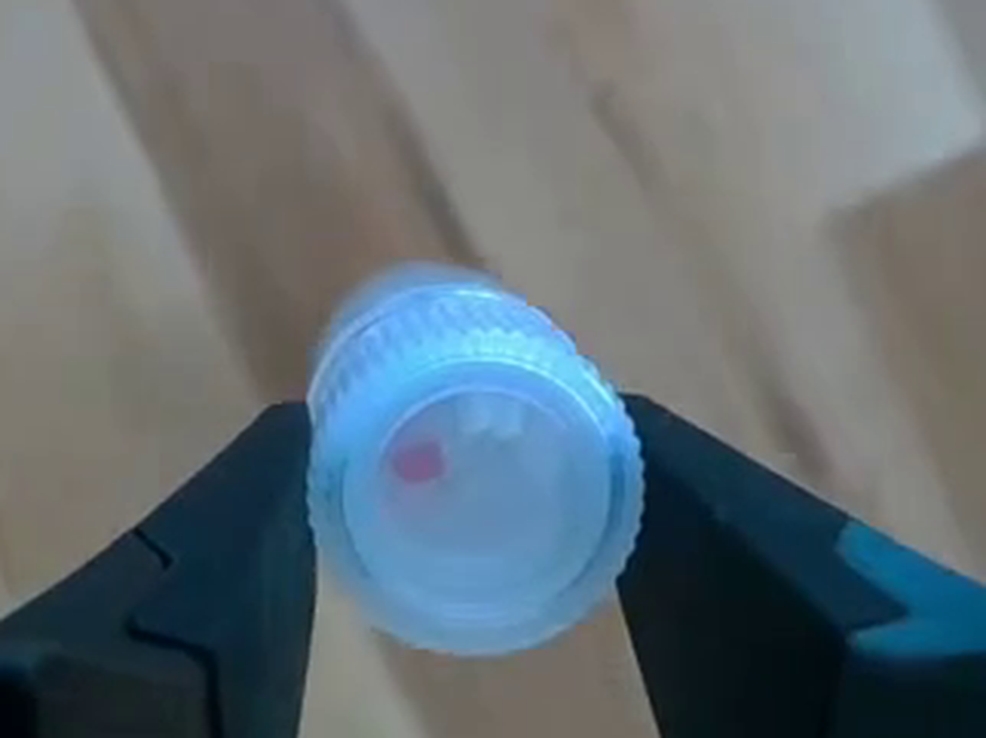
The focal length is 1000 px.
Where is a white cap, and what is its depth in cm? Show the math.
Pixel: (473, 466)
Edges: (313, 460), (638, 460)
Apparent size = 638 − 313 = 325 px
Physical size ≈ 3.0 cm
Depth = focal length × physical size / apparent size = 1000 × 3.0 / 325 = 9.2 cm
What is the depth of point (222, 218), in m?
0.167
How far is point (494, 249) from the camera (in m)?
0.168
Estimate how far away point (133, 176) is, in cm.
16.6
